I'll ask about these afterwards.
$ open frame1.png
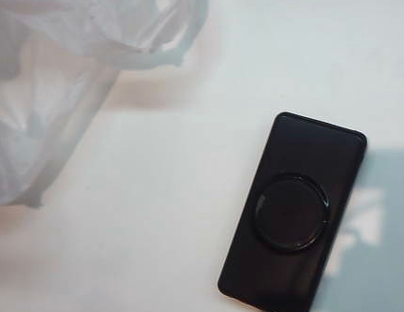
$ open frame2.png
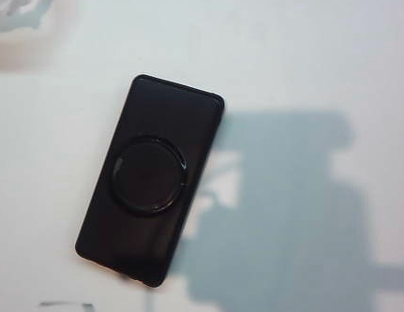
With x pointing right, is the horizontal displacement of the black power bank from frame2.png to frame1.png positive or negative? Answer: positive
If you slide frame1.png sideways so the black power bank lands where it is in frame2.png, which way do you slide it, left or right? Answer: left
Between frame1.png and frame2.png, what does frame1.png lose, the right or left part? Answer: right
